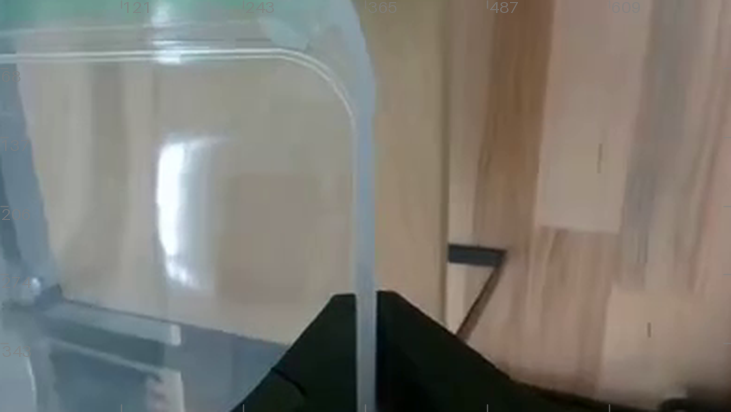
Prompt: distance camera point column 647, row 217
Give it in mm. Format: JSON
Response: {"estimate_mm": 333}

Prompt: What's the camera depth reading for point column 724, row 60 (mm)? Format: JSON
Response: {"estimate_mm": 301}

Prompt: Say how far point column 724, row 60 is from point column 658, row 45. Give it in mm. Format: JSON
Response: {"estimate_mm": 29}

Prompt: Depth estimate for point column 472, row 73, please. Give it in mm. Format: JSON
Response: {"estimate_mm": 342}

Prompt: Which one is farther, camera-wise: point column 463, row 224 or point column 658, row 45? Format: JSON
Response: {"estimate": "point column 463, row 224"}

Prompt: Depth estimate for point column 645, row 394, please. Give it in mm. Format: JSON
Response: {"estimate_mm": 360}

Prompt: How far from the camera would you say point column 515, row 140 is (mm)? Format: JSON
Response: {"estimate_mm": 345}

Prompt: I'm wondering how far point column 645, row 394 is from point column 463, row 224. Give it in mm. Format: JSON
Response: {"estimate_mm": 141}

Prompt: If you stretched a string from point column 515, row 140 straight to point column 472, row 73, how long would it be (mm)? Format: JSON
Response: {"estimate_mm": 44}

